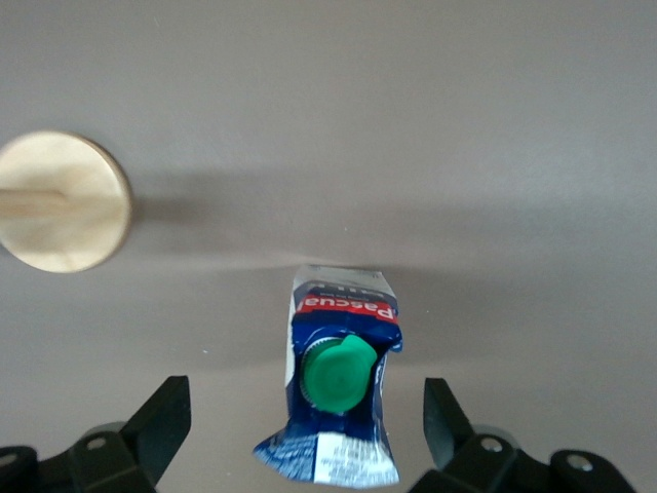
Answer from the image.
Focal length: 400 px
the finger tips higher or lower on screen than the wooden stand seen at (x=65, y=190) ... Lower
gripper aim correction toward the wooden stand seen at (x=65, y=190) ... Left 8.9 in, up 3.9 in
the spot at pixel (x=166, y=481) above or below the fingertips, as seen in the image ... Below
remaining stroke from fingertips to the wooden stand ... 7.6 in
